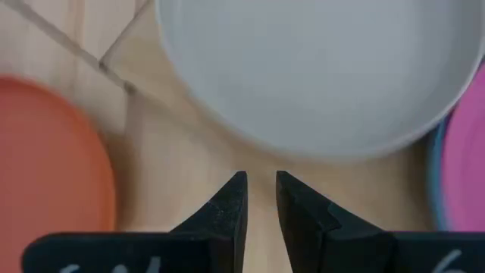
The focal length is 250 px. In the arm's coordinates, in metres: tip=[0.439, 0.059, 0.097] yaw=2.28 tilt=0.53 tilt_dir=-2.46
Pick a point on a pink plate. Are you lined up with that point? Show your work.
Pink plate: pixel (457, 167)
Where the gripper would land: (251, 179)
Gap right in the image ~ 0.113 m
Gap up in the image ~ 0.007 m
Image right, in the arm's axes = (cos(yaw), sin(yaw)) = (cos(2.28), sin(2.28)) = (-0.651, 0.759)
Image up, in the arm's axes = (-sin(yaw), cos(yaw)) = (-0.759, -0.651)
Move = gap right * image right + gap up * image up = 0.113 * (-0.651, 0.759) + 0.007 * (-0.759, -0.651) = (-0.079, 0.081) m
Target = tip + move = (0.439, 0.059) + (-0.079, 0.081) = (0.360, 0.140) m
Length of the move = sqrt((-0.079)**2 + 0.081**2) = 0.113 m
Lined up (within 0.02 m)? 0.113 >= 0.02, so no
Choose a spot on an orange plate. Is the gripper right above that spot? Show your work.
Orange plate: pixel (56, 173)
Where the gripper would land: (251, 179)
Gap right in the image ~ -0.158 m
Gap up in the image ~ 0.004 m
Image right, in the arm's axes = (cos(yaw), sin(yaw)) = (cos(2.28), sin(2.28)) = (-0.651, 0.759)
Image up, in the arm's axes = (-sin(yaw), cos(yaw)) = (-0.759, -0.651)
Move = gap right * image right + gap up * image up = -0.158 * (-0.651, 0.759) + 0.004 * (-0.759, -0.651) = (0.100, -0.123) m
Target = tip + move = (0.439, 0.059) + (0.100, -0.123) = (0.539, -0.064) m
Length of the move = sqrt(0.100**2 + (-0.123)**2) = 0.159 m
Lined up (within 0.02 m)? 0.159 >= 0.02, so no
